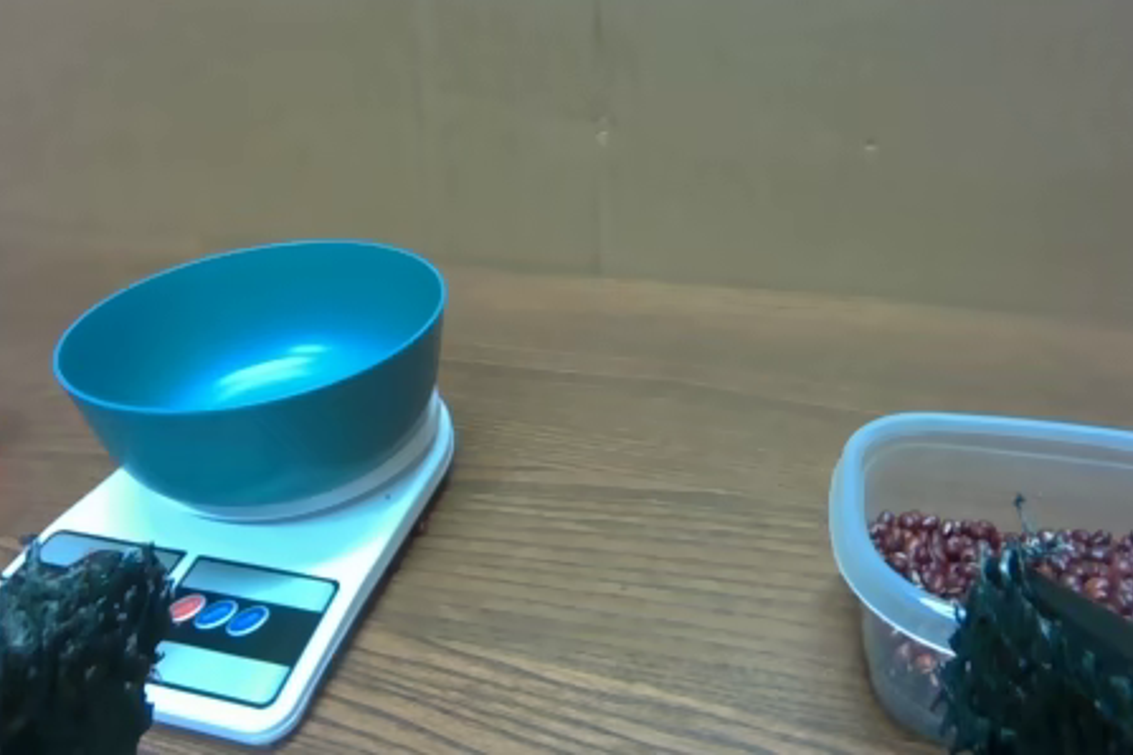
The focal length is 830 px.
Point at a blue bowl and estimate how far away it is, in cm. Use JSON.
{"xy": [247, 371], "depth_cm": 43.4}
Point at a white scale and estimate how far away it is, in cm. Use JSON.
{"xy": [280, 568], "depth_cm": 33.4}
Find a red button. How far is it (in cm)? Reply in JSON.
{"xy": [188, 604], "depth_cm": 32.2}
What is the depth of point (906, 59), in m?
0.534
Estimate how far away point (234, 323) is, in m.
0.434
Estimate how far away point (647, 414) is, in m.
0.470
